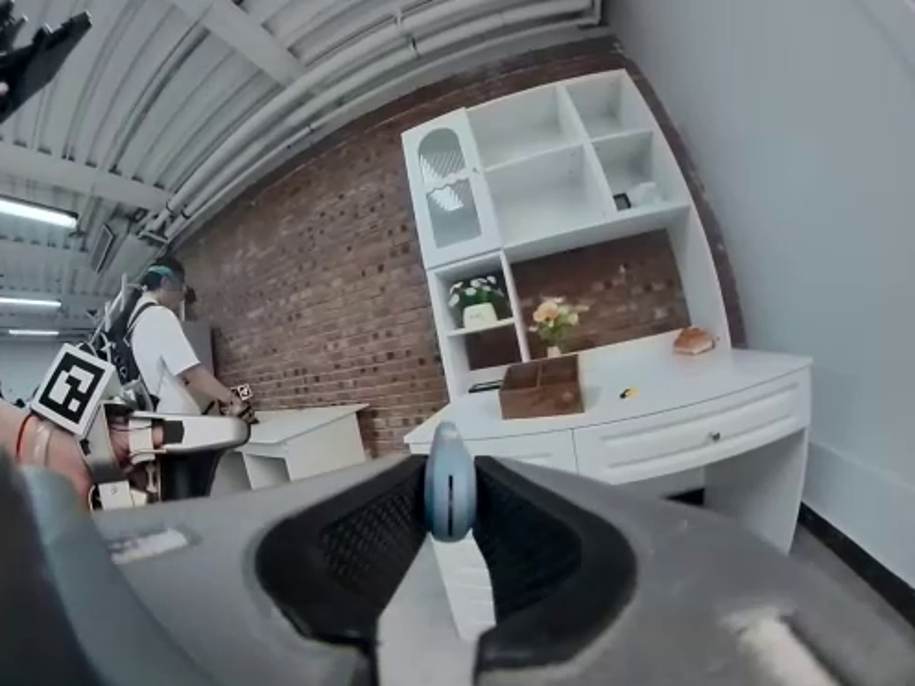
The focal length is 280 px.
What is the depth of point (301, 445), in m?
0.985
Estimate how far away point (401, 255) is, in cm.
144.4
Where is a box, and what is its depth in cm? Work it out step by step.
Location: (541, 386)
Endpoints: (498, 393), (579, 383)
Apparent span = sqrt((579 - 498)^2 + (393 - 383)^2) = 82 px
Physical span ≈ 18.8 cm
Distance = focal length * physical span / apparent span = 280 * 18.8 / 82 = 64.2 cm
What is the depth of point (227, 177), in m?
1.687
